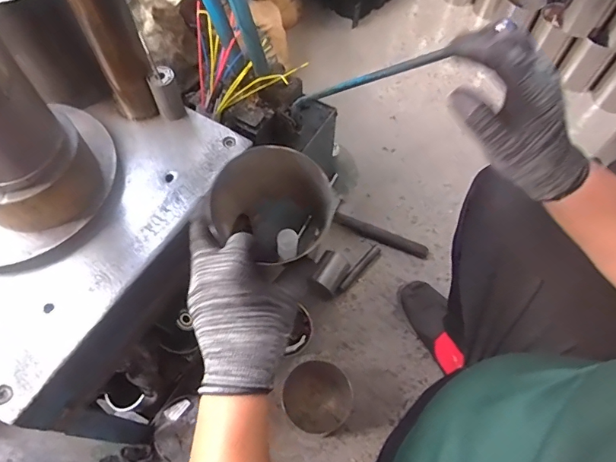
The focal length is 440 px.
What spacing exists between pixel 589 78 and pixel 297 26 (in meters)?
0.885

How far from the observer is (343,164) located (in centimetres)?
117.0

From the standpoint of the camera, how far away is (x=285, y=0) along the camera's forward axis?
138.4 centimetres

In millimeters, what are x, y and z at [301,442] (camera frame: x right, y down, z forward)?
(-13, 414, 856)

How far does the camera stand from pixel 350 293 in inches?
39.64

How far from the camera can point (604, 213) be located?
41.4cm

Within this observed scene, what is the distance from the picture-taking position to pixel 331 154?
1055 mm

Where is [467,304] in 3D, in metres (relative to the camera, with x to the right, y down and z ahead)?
(0.225, 0.104, 0.619)

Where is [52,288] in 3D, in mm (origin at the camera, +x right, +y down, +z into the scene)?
(-322, 72, 551)

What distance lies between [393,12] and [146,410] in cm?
141.7

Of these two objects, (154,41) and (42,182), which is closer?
(42,182)

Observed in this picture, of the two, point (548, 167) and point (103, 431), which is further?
point (103, 431)

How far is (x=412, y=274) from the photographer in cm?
103.4

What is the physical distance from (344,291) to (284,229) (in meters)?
0.203

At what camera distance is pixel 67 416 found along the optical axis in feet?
1.812

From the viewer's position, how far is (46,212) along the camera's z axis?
1.691ft

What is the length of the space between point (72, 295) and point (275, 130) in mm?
471

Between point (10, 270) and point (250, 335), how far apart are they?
0.379m

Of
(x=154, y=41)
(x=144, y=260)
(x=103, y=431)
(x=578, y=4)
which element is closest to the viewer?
(x=144, y=260)

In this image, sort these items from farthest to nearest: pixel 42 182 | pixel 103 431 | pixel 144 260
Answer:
pixel 103 431 → pixel 144 260 → pixel 42 182

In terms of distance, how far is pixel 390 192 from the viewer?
45.79 inches

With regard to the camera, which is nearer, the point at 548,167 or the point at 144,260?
the point at 548,167

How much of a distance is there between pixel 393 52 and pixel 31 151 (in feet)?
4.085
